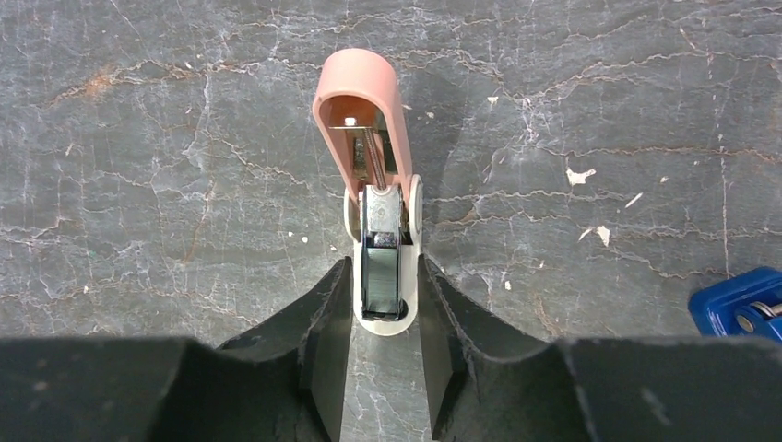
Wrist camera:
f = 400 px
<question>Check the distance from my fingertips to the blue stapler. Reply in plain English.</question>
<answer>Around 0.125 m to the blue stapler.</answer>
